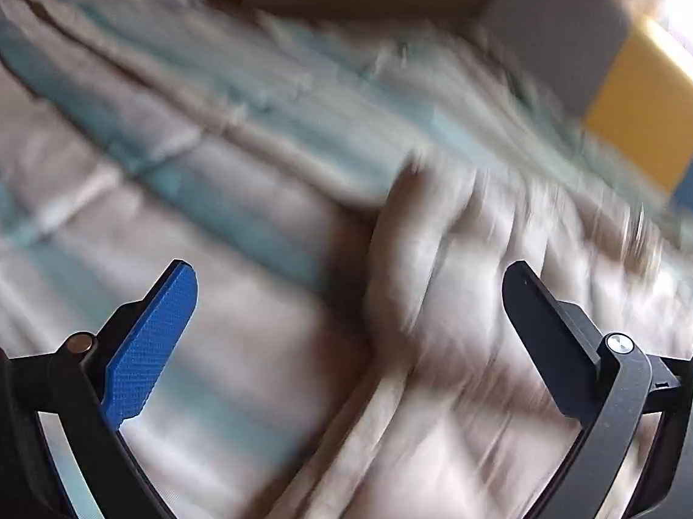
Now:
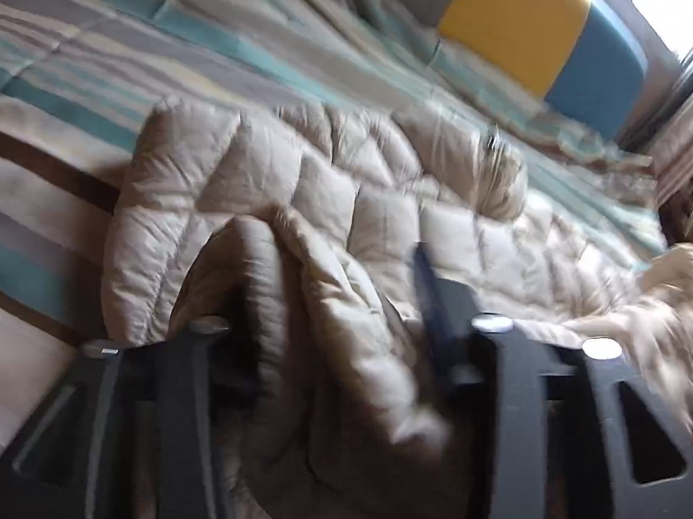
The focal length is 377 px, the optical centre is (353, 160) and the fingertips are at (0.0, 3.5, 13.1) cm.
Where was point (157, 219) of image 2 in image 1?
[419, 245]
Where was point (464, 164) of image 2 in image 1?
[617, 236]
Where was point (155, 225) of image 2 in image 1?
[418, 249]
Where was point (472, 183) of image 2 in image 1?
[620, 252]
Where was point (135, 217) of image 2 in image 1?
[402, 241]
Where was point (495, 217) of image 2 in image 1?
[635, 282]
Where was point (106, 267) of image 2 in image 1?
[375, 274]
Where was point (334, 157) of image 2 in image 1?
[527, 219]
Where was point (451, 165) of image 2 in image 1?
[607, 235]
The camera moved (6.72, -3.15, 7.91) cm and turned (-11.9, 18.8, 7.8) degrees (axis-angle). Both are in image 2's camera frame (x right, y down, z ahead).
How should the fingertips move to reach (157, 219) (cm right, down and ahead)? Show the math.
Match in image 1: (419, 245)
Lens distortion: too large to triangulate
Depth by eye: about 16.1 cm
Right of the camera: about -9.4 cm
Down from the camera: about 2.9 cm
From the fingertips = (right, down, depth) - fingertips = (-9.4, 2.9, 16.1) - (0.0, 3.5, 13.1) = (-9.4, -0.6, 3.0) cm
Between the fingers? no
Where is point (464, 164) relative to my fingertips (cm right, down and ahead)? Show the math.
Match in image 1: (617, 236)
Lens distortion: too large to triangulate
Depth by eye: about 34.5 cm
Right of the camera: about 10.4 cm
Down from the camera: about 0.4 cm
From the fingertips = (right, down, depth) - fingertips = (10.4, 0.4, 34.5) - (0.0, 3.5, 13.1) = (10.4, -3.1, 21.4) cm
Between the fingers? no
